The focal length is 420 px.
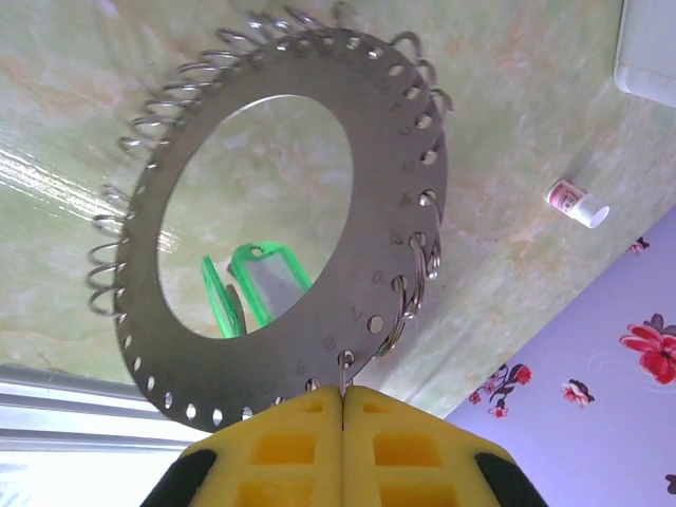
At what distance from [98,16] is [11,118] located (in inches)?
2.16

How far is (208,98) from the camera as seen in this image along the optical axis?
192 millimetres

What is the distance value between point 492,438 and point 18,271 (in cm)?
72.3

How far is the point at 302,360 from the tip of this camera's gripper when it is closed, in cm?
1.5

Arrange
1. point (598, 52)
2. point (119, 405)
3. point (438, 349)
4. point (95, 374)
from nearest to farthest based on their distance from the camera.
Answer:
point (95, 374)
point (119, 405)
point (598, 52)
point (438, 349)

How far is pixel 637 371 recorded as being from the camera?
24.87 inches

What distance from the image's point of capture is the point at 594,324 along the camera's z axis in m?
0.69

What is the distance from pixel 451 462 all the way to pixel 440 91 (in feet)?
0.82

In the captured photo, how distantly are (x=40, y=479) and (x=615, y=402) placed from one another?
2.388 feet

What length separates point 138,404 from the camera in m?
0.31

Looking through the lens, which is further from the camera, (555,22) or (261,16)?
(555,22)

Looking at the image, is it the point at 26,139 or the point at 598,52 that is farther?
the point at 598,52

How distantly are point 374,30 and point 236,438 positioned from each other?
0.717 ft

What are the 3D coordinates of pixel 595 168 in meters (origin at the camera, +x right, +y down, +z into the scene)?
(0.274, -0.090, 0.438)

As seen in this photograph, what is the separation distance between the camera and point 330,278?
11.3 cm

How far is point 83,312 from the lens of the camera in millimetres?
237

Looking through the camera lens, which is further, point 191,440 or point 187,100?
point 191,440

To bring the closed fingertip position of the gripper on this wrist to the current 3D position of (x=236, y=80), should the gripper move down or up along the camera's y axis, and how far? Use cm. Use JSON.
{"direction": "up", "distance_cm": 10.7}

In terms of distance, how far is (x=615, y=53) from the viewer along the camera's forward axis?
0.34m

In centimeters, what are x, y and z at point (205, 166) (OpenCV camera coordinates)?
(-7.1, -4.6, 22.1)

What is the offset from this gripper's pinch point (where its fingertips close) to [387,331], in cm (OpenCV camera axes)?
(1.1, -1.0, 0.8)

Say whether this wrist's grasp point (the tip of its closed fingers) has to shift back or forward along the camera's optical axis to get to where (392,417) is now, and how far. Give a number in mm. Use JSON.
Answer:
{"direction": "back", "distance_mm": 20}

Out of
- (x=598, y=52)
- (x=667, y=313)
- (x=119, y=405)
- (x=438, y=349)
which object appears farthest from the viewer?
(x=667, y=313)

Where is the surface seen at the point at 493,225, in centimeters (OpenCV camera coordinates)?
(15.3, -2.7, 40.6)

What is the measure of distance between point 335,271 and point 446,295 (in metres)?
0.35

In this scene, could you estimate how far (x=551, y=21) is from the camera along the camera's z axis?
11.11 inches

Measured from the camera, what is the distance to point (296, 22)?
0.20 meters
